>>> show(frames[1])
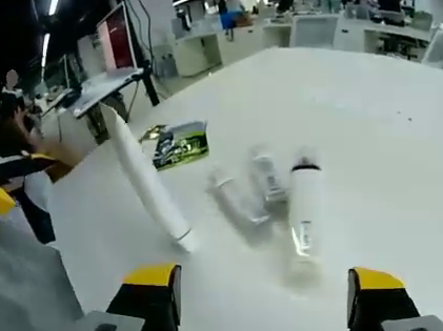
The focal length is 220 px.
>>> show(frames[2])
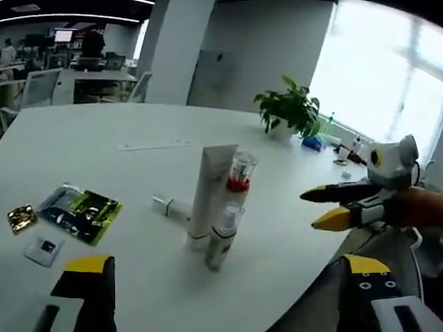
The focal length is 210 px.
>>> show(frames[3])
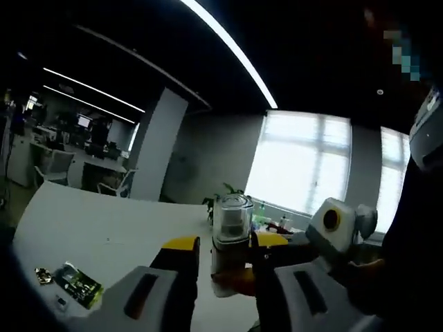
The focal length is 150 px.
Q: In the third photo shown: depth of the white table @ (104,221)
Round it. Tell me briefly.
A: Roughly 21 inches.
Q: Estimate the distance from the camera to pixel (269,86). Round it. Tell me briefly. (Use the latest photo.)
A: Approximately 92 inches.
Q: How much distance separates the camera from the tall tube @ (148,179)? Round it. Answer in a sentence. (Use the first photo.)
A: It's about 7 inches away.
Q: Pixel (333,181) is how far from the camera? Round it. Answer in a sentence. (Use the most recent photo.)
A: Its depth is about 74 inches.
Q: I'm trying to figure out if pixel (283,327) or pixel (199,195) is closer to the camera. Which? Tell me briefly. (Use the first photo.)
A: Should be pixel (283,327).
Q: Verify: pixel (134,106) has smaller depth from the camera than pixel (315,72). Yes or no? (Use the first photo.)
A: no
